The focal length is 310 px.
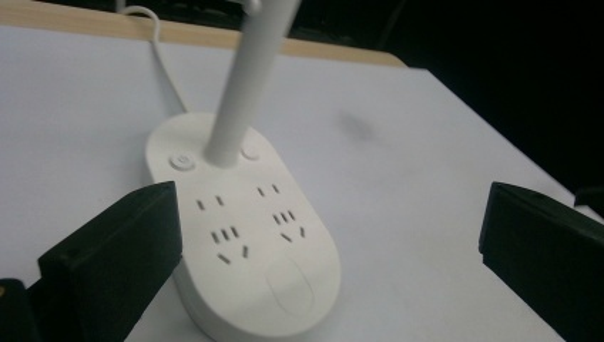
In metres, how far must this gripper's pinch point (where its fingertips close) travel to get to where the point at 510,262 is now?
0.058

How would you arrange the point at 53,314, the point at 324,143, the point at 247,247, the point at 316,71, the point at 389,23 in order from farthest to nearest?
the point at 389,23 → the point at 316,71 → the point at 324,143 → the point at 247,247 → the point at 53,314

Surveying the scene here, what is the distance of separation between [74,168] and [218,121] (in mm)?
105

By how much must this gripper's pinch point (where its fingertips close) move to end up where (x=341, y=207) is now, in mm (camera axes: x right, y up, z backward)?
(27, -26, -177)

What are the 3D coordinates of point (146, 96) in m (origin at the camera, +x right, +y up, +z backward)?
(-0.142, 0.068, -0.279)

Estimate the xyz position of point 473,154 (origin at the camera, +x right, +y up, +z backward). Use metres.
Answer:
(0.274, 0.027, -0.492)

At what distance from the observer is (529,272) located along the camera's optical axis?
7.4cm

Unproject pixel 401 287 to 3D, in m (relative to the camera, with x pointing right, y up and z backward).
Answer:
(0.082, -0.097, -0.257)

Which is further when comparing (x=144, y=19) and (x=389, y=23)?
(x=389, y=23)

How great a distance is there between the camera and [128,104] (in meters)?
0.264

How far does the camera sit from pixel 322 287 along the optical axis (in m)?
0.193

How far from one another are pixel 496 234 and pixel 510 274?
0.010 metres

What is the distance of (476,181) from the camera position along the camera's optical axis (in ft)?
1.431

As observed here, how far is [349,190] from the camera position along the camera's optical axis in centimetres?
31.2

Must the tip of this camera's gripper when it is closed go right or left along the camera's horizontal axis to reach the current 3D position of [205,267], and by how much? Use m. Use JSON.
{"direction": "left", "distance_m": 0.062}

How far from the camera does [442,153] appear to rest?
1.477 ft

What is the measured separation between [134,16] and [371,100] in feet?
1.131

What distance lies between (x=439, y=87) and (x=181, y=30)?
50.7 centimetres

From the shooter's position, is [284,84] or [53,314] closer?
[53,314]

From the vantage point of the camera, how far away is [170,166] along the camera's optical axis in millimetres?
202

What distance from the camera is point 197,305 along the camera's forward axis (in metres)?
0.162

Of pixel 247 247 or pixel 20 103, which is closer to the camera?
pixel 247 247

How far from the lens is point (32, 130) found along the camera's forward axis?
213mm

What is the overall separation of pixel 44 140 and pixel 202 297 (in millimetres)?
162

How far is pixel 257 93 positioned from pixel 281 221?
0.085 metres

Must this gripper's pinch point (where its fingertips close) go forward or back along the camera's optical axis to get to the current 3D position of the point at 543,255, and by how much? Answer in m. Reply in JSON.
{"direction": "back", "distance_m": 0.042}

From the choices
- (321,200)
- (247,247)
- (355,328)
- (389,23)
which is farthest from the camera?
(389,23)
